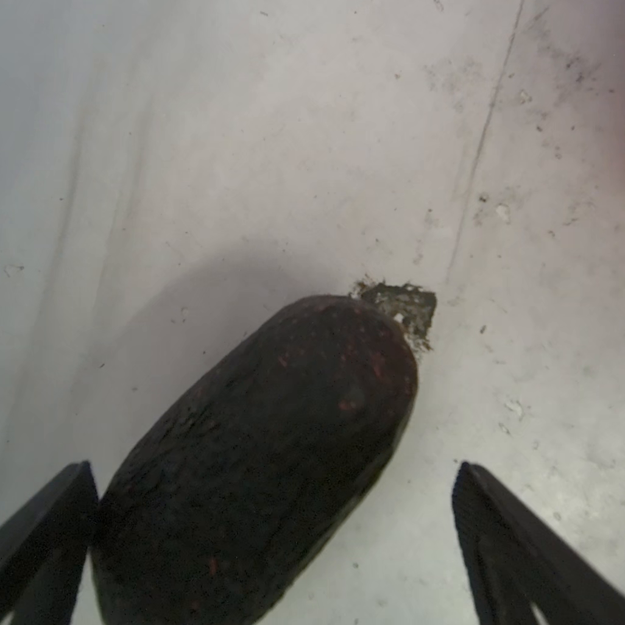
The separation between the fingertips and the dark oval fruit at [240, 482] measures 1.2 centimeters.
